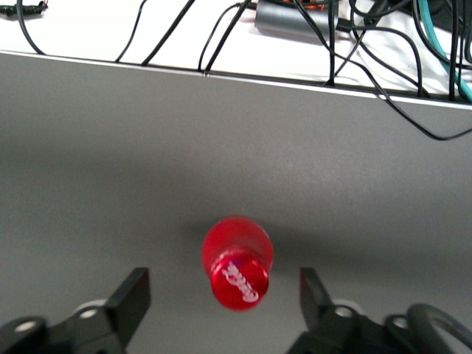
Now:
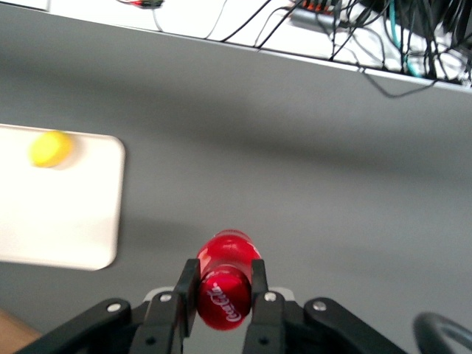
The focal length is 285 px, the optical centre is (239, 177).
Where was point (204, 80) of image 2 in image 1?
[113, 130]
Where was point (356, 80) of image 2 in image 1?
[377, 114]
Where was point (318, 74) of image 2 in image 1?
[310, 109]
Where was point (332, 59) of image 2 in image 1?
[332, 82]
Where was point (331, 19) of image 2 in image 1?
[324, 17]
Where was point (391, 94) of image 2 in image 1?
[439, 134]
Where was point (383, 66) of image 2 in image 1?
[419, 89]
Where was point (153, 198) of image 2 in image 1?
out of view
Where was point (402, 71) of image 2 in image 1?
[451, 97]
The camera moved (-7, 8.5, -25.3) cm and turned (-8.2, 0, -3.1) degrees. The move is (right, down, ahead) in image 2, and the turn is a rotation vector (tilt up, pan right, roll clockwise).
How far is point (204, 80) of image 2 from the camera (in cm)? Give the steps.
In image 1: (113, 130)
Lens distortion: small
With the camera's turn undone = (113, 130) rotated by (8.2, 0, 3.1) degrees = (112, 80)
Shift in x = 112 - 204 = -92 px
Pixels from centre = 112 - 239 = -127 px
Depth = (focal length × move right - pixels from centre × move ahead) / shift = (285 × (-7) - (-127) × (-25.3)) / (-92) = (-1995 - 3213.1) / (-92) = -5208.1 / (-92) = 56.6 cm
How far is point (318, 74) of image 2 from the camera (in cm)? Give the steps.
In image 1: (310, 109)
Lens distortion: small
With the camera's turn undone = (310, 109) rotated by (8.2, 0, 3.1) degrees = (318, 68)
Shift in y = 68 - 74 = -6 px, too small to triangulate
Depth by eye ≈ 57.1 cm
